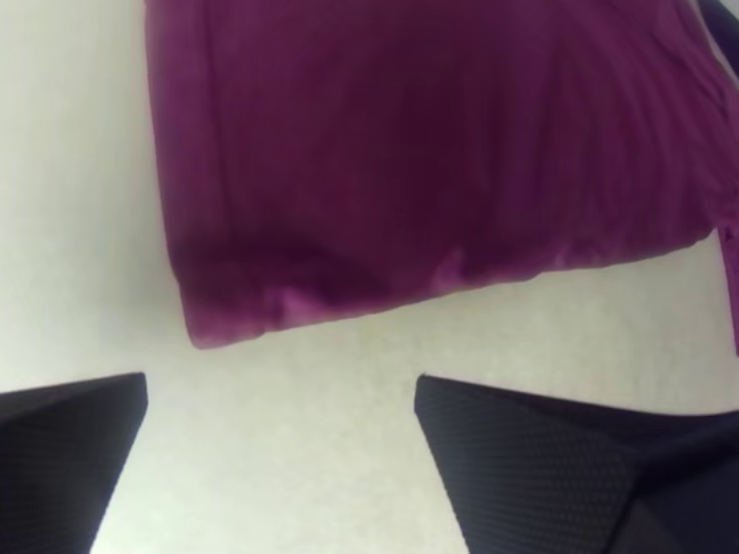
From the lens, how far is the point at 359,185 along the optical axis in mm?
168

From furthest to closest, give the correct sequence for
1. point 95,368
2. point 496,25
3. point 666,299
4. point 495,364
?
1. point 666,299
2. point 496,25
3. point 495,364
4. point 95,368

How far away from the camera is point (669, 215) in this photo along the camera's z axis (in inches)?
10.40

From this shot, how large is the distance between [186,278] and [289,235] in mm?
37

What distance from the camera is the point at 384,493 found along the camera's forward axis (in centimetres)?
15.5

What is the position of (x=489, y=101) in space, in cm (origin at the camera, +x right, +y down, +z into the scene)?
(6.1, -8.3, 20.5)

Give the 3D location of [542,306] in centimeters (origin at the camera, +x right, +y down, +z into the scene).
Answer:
(8.0, 1.3, 20.0)

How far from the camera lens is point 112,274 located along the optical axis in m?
0.127

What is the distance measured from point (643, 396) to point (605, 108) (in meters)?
0.174

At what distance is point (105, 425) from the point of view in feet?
0.253

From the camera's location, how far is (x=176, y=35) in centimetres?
14.7

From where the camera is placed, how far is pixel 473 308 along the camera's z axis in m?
0.182

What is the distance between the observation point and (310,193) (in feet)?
0.521

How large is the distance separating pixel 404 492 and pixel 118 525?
0.102 meters

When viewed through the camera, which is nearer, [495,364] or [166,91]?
[166,91]

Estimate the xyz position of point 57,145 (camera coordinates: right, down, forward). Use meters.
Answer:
(-0.103, -0.045, 0.123)

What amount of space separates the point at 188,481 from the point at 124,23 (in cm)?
17.0

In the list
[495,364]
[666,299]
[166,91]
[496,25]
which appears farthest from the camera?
[666,299]

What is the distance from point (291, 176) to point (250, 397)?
0.254ft

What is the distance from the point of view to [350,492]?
0.150 m

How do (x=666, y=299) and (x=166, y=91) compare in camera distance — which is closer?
(x=166, y=91)

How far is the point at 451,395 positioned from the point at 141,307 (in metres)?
0.096

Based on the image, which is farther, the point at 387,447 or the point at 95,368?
the point at 387,447
